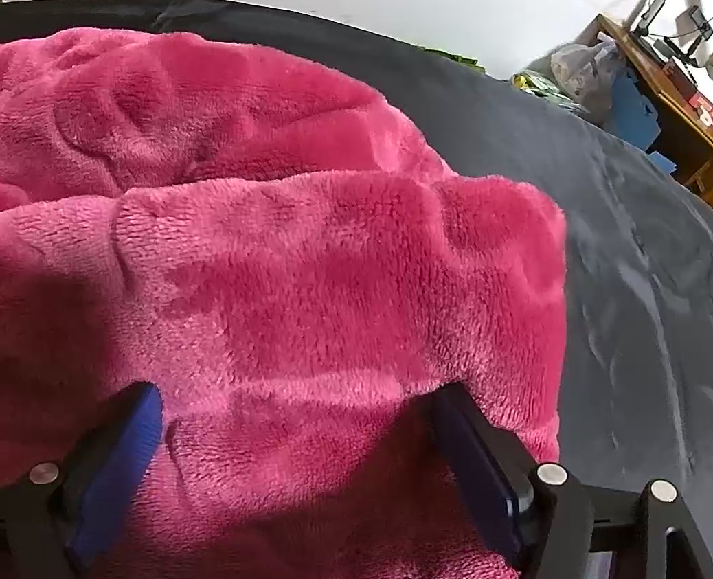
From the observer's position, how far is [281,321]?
101 mm

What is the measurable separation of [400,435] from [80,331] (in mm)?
86

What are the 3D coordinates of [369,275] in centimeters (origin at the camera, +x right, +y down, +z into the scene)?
(0.3, -0.4, 10.5)

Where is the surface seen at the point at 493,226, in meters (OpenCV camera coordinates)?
(0.037, -0.016, 0.108)

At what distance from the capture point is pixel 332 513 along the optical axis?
0.10 meters

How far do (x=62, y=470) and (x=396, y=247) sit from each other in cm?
9.0

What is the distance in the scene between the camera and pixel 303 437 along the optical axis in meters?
0.10

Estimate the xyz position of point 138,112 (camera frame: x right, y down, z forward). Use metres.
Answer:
(-0.073, -0.060, 0.121)

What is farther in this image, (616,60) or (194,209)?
(616,60)

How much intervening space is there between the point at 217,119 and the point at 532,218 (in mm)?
103

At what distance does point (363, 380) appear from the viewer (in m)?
0.10

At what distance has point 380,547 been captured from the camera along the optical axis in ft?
0.30

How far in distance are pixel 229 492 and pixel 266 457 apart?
0.042 feet

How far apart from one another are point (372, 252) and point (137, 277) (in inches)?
2.31

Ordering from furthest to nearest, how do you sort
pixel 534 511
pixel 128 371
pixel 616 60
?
pixel 616 60 > pixel 128 371 > pixel 534 511

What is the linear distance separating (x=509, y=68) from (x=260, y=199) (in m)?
1.58

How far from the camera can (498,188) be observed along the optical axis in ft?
0.37

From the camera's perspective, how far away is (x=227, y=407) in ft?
0.32

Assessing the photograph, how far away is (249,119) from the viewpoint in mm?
128

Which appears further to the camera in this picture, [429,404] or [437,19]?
[437,19]

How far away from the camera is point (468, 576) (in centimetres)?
8.4

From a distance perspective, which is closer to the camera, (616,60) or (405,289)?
(405,289)

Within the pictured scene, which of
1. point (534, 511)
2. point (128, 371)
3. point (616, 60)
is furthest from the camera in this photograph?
point (616, 60)
